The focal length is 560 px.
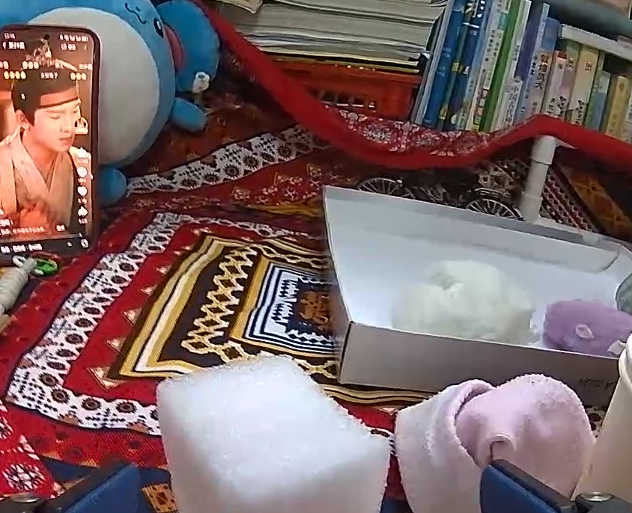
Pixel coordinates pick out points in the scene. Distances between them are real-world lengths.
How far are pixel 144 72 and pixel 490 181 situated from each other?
0.378 meters

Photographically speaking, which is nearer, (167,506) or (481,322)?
(167,506)

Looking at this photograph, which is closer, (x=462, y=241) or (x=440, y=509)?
(x=440, y=509)

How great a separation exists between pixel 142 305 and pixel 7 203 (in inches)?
4.84

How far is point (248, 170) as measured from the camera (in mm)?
534

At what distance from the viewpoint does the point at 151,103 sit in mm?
436

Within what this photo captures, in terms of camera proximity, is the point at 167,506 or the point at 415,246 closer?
the point at 167,506

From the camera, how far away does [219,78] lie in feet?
1.653

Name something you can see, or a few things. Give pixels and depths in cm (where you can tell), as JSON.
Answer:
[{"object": "shallow white box", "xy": [468, 363], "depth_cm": 26.2}, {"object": "pink sock", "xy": [494, 449]}, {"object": "white foam cube", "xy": [269, 475], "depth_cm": 12.8}, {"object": "white fluffy ball", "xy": [464, 300], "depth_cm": 28.3}, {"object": "purple soft ball", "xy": [588, 326], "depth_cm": 31.0}, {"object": "phone", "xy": [43, 143], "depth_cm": 33.6}]

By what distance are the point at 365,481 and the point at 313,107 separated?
16.24 inches

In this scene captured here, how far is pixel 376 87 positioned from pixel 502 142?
0.457 ft

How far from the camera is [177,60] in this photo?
1.532 ft

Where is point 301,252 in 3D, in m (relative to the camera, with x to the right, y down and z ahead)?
(-0.011, -0.003, 0.409)

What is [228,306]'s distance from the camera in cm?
32.0

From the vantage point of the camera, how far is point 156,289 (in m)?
0.319

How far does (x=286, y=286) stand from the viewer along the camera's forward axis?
35.2cm

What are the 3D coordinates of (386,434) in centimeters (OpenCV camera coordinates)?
(3.1, 7.7, 23.3)

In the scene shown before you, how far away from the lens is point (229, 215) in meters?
0.460
